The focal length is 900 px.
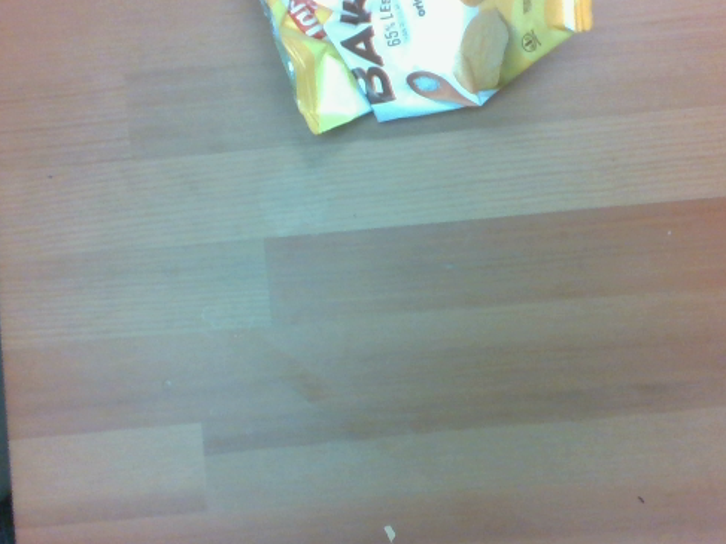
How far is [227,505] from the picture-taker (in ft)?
1.452

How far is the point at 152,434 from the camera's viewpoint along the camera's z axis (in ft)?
1.453

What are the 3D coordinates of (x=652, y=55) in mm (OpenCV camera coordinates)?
(139, -104, 440)

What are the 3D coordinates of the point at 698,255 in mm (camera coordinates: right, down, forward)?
(162, -8, 440)

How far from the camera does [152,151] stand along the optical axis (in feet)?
1.453

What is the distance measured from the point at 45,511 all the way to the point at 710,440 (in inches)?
12.77

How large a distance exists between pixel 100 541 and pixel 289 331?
5.43 inches

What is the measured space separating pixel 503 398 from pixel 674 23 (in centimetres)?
19.9

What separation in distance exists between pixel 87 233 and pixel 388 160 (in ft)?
0.498

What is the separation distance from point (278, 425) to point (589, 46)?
0.781 feet

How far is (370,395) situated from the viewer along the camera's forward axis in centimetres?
44.2

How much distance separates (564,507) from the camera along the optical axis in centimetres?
44.2

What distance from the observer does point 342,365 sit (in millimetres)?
442

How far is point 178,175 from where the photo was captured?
0.443m

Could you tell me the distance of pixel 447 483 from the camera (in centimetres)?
44.2

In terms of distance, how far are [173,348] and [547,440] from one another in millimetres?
188

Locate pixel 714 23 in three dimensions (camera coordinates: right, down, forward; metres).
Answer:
(0.168, -0.119, 0.439)

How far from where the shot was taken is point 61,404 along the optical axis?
443 millimetres
